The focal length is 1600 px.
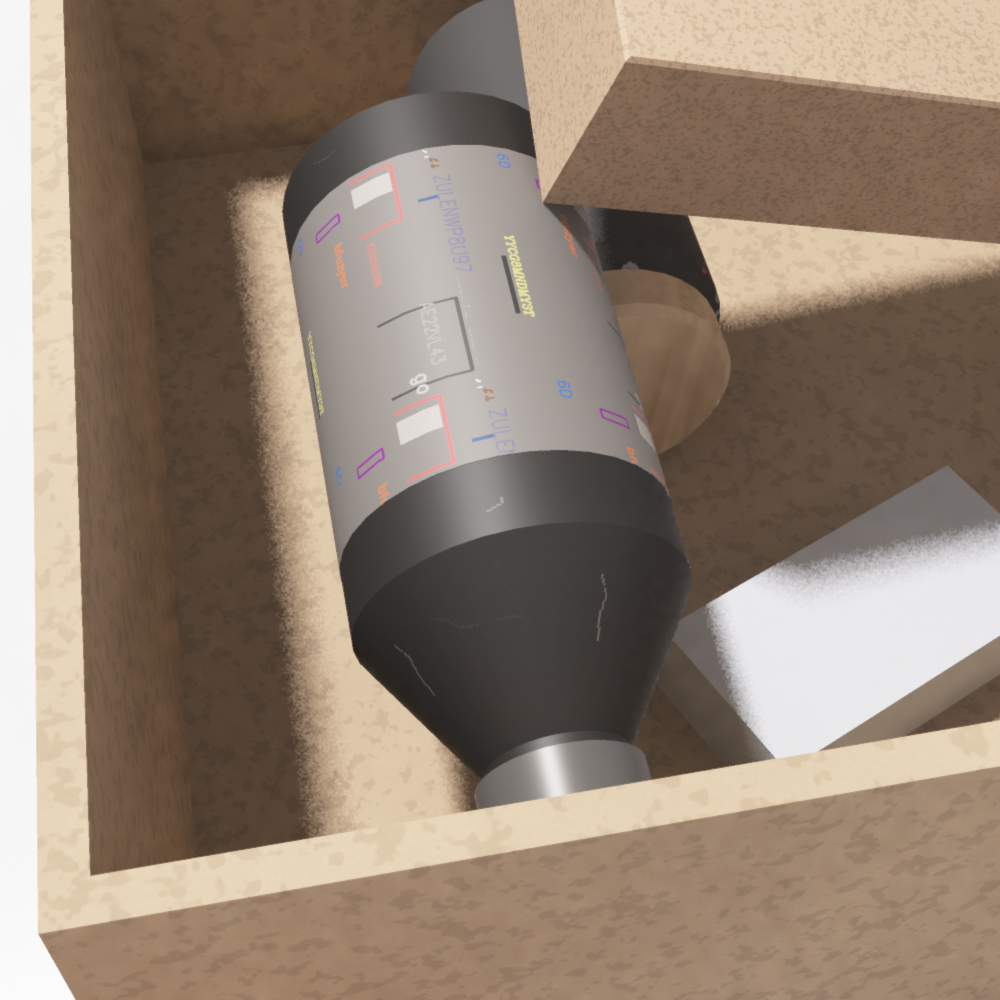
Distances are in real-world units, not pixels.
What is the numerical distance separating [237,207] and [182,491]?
0.10 m

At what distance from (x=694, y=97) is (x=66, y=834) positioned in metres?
0.17

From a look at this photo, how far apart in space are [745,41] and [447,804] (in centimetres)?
16.8

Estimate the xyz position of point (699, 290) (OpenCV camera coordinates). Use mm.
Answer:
(47, -49, 376)

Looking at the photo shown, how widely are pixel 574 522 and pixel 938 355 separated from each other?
0.639ft

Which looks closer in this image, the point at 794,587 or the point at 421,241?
the point at 421,241

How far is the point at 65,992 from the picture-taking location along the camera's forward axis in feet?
1.06

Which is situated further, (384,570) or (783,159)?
(783,159)

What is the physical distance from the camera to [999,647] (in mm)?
350

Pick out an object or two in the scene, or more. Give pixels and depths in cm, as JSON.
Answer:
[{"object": "block", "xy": [848, 631], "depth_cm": 34.5}]

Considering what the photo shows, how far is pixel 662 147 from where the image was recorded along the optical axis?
0.30 meters

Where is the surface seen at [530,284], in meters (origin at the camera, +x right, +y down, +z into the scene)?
(0.006, -0.040, 0.295)

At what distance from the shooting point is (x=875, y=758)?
218 millimetres

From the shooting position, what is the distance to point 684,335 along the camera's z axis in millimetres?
363

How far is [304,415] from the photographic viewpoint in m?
0.41

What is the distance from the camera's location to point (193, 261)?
449 millimetres

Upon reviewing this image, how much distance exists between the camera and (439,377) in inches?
11.10

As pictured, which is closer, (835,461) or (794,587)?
(794,587)
